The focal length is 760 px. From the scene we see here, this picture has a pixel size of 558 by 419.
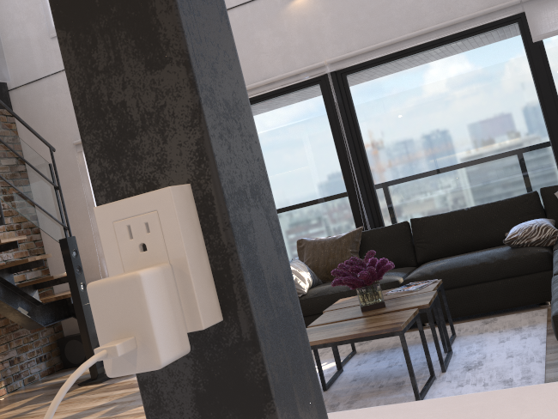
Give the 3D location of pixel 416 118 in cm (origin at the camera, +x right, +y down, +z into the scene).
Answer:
(115, -76, 638)

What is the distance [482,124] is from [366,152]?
967 mm

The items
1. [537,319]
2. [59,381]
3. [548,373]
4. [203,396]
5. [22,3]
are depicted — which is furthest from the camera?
[22,3]

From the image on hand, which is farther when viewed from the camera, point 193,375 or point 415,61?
point 415,61

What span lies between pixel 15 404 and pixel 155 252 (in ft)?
20.1

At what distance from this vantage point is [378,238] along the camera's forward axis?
5.99 meters

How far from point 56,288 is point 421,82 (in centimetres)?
409

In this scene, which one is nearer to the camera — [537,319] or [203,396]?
[203,396]

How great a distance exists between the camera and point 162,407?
540 millimetres

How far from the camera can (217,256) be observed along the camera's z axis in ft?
1.70

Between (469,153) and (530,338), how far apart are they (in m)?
2.41

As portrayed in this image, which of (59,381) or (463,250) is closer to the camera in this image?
(463,250)

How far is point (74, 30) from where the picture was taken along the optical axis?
1.78ft

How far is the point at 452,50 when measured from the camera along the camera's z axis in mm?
6240

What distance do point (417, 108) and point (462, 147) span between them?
1.59 feet

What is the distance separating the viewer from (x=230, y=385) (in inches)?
20.5

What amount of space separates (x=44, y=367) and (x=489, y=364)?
4.79 meters

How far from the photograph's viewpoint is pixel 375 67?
21.2ft

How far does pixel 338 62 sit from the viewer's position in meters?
6.46

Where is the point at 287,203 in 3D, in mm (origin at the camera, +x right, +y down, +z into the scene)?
(71, -51, 6819)

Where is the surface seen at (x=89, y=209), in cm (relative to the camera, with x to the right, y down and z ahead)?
(-186, 0, 742)

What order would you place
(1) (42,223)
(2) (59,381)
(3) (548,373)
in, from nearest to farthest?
(3) (548,373) < (1) (42,223) < (2) (59,381)

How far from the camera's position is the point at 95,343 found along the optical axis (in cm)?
626
